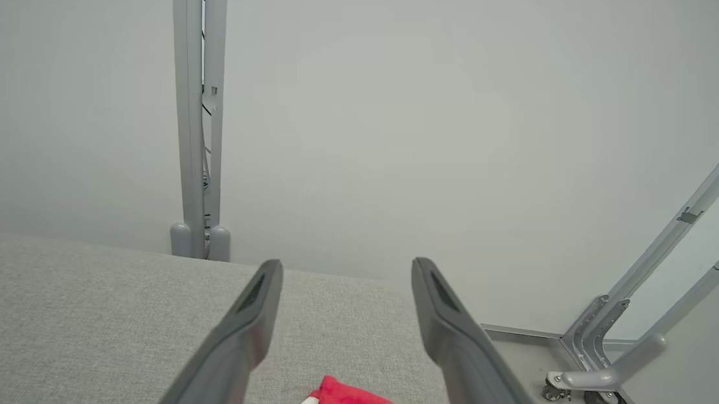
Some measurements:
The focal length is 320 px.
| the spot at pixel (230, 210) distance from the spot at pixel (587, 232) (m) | 0.723 |
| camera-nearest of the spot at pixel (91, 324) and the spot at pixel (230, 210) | spot at pixel (91, 324) |
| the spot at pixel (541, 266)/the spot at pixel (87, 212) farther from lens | spot at pixel (541, 266) |
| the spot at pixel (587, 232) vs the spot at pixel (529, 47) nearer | spot at pixel (529, 47) |
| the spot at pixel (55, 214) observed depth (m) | 0.541 |
